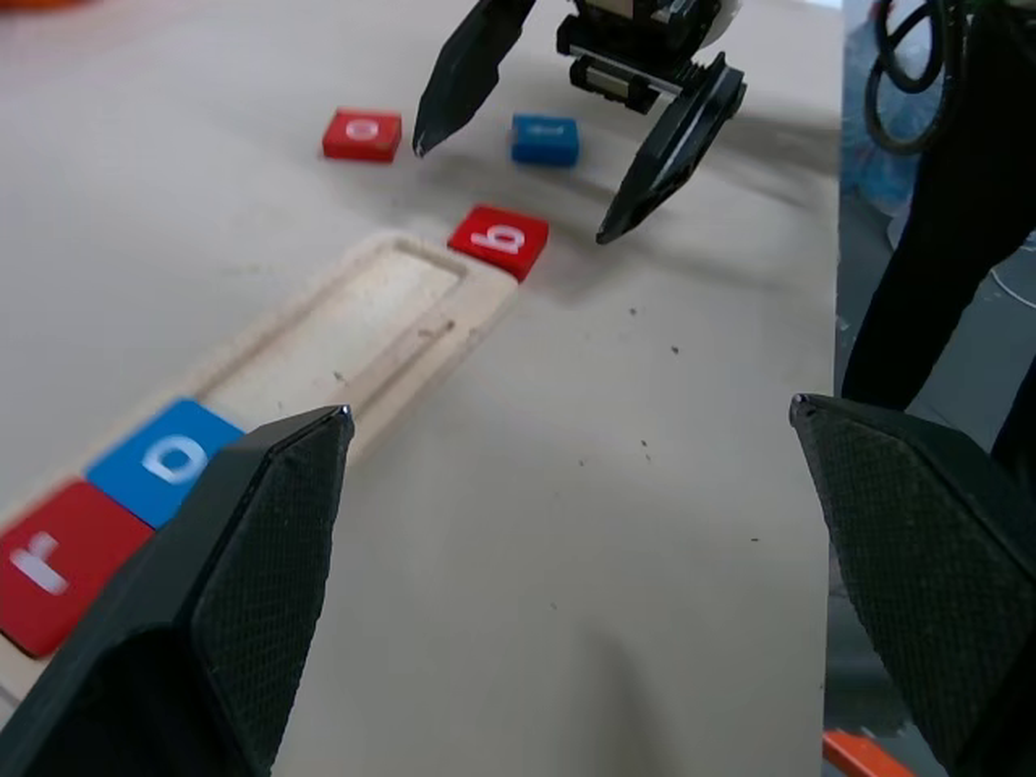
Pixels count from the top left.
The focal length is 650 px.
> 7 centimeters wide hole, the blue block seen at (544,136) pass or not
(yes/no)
Yes.
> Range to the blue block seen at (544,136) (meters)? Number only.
0.290
